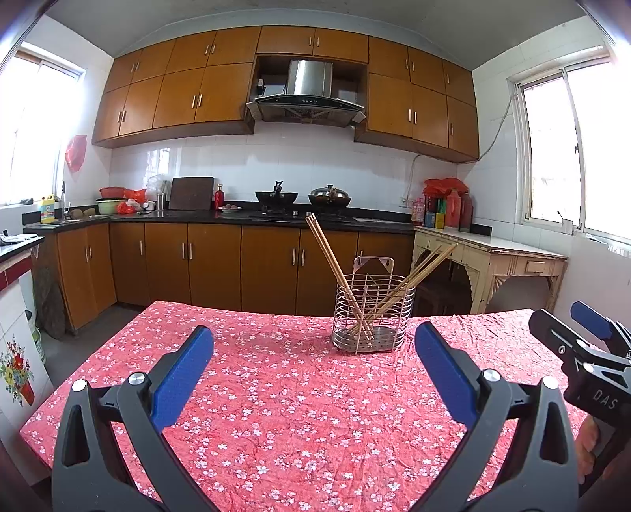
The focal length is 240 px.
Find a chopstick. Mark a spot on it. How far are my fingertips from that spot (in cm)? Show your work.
Where the fingertips would meet: pixel (314, 319), depth ≈ 13.1 cm
Chopstick: pixel (312, 221), depth ≈ 40.8 cm
Ahead = object depth − fingertip depth = 40.8 − 13.1 = 27.7 cm
Right of the fingertips ≈ -0.5 cm
Down from the fingertips ≈ -9.4 cm
Distance = √(ahead² + right² + down²) = √(27.7² + (-0.5)² + (-9.4)²) = 29.3 cm
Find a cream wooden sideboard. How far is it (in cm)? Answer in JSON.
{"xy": [491, 260], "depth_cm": 79.7}
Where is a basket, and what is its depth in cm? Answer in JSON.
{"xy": [386, 329], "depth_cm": 48.4}
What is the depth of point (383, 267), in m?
0.46
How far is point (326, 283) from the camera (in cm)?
159.5
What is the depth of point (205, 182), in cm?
185.5
